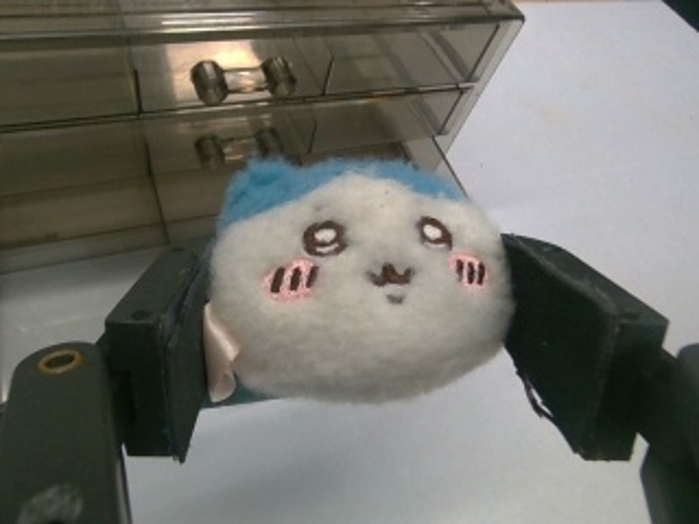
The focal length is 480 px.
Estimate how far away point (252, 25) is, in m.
0.156
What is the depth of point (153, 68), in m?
0.156
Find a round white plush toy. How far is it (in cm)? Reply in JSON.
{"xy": [361, 289], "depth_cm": 7.3}
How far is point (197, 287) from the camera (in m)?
0.078
